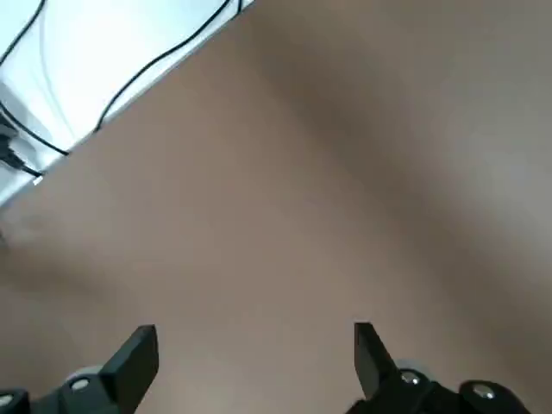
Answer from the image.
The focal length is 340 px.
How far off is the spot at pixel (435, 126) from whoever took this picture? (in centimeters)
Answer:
40.5
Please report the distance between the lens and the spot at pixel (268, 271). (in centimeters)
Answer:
40.1
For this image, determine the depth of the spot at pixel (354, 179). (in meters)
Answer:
0.405
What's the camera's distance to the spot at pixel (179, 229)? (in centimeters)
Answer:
41.2
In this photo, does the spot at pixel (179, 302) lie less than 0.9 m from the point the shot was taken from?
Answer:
Yes
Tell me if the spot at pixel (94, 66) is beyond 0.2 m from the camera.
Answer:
Yes
